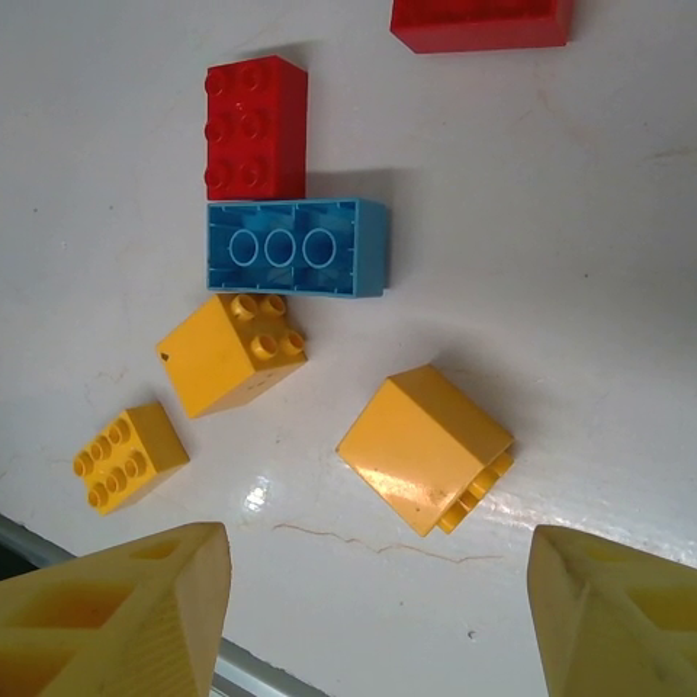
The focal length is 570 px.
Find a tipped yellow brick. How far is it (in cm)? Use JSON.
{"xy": [426, 449], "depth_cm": 16.4}
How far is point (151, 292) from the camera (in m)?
0.257
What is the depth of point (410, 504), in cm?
16.9
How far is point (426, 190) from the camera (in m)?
0.190
